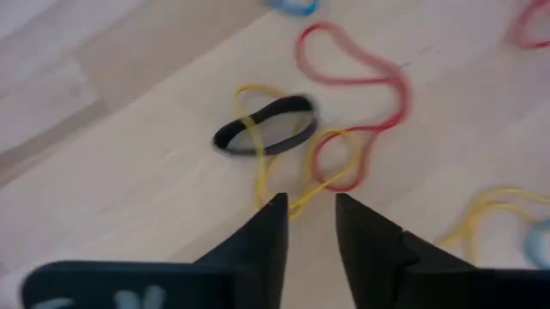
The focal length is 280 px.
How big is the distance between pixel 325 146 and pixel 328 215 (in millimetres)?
42

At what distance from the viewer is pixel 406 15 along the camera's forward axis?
0.169 metres

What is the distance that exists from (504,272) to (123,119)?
7.39 inches

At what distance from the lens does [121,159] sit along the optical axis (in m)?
0.170

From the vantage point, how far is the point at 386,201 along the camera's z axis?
0.168m

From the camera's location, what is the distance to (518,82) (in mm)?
168

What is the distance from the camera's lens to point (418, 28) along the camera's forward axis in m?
0.169

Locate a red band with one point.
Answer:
(399,92)

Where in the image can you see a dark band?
(267, 129)

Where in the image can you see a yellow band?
[265,174]

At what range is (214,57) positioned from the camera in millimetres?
170

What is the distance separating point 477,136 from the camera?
168mm

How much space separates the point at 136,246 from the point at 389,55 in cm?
19.4

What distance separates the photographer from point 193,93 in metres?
0.170

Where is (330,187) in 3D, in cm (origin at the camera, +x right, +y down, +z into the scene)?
(3.2, 1.8, 16.8)

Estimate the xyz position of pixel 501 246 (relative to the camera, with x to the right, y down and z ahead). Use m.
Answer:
(0.135, 0.054, 0.166)

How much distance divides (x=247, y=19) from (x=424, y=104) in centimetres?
12.0
